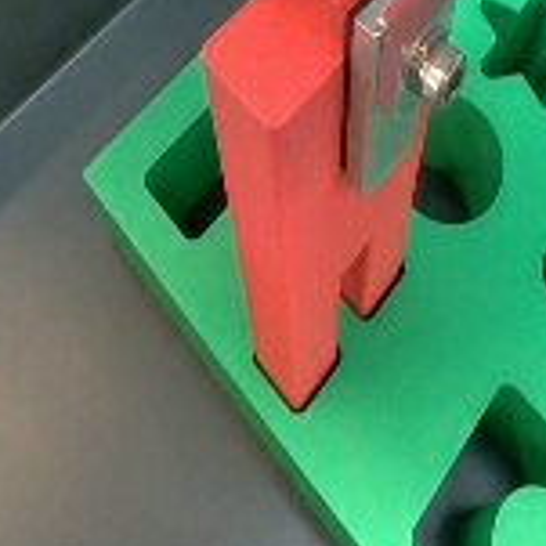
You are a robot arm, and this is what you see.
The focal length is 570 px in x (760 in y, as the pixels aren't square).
From the viewpoint of this photo, pixel (417, 414) is 21.3 centimetres away.
A string stretched from pixel (435, 77) to pixel (435, 316) would measure 12.6 centimetres.
Of pixel (298, 178) and pixel (287, 403), the more distant from the viewpoint is pixel (287, 403).
Seen from the camera, pixel (435, 316) lies at a depth of 22.5 centimetres.
Of pixel (435, 77) and pixel (204, 518), the camera is farther from pixel (204, 518).
Measured from the camera, pixel (276, 493) is 25.5 centimetres away.
Pixel (298, 178) lies at a distance from pixel (204, 518) of about 16.1 centimetres.
